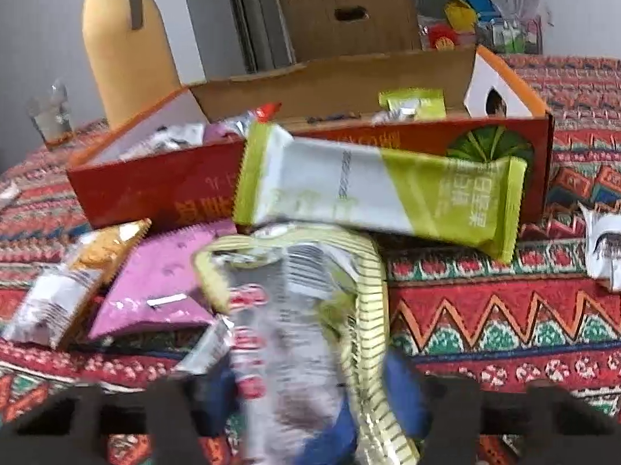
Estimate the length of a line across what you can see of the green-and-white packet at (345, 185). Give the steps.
True size ≈ 15.2 cm
Opposite edges: (240, 171), (520, 210)
Size in the image = sqrt((520 - 240)^2 + (210 - 171)^2) = 283 px
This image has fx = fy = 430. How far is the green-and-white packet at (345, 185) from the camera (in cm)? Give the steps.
Distance from the camera = focal length * true size / size in the image = 430 * 15.2 / 283 = 23.1 cm
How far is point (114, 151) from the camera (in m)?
0.325
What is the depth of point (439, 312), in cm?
19.7
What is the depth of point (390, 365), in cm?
11.4
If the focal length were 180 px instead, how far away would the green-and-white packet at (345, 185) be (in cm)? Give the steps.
Distance from the camera = focal length * true size / size in the image = 180 * 15.2 / 283 = 9.7 cm
